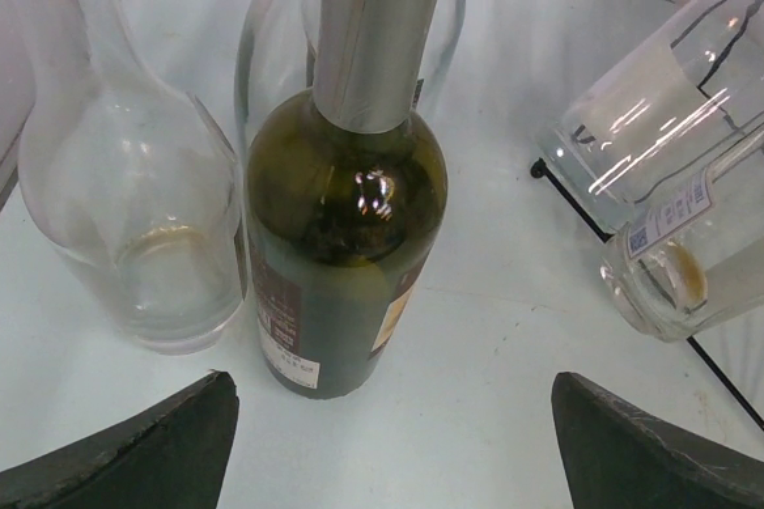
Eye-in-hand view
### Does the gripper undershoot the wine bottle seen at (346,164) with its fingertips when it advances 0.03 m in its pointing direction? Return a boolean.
true

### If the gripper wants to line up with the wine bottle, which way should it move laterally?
left

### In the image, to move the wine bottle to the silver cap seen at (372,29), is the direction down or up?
up

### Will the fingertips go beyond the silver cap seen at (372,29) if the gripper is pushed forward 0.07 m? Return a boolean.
true

